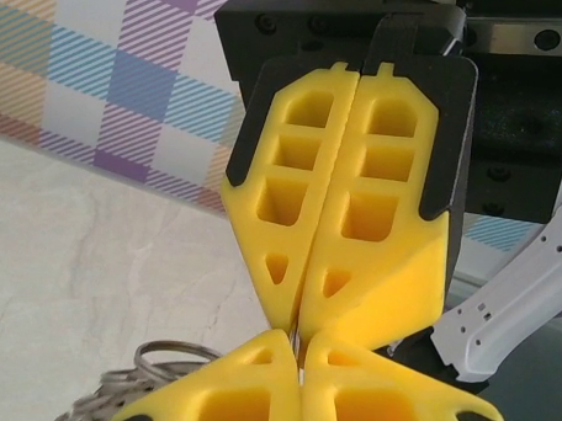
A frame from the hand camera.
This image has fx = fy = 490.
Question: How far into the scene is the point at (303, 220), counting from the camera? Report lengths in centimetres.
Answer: 9.9

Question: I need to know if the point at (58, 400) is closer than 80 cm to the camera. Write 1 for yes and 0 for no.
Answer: 1

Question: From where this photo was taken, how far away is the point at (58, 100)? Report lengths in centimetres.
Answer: 72.4

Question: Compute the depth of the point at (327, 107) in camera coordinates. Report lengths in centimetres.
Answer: 11.1

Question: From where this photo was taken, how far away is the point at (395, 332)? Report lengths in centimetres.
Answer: 10.3

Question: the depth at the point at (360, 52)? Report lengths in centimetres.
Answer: 11.7

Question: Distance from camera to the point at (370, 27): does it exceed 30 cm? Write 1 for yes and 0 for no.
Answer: 0

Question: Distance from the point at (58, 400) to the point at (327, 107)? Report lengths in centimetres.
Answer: 46.8

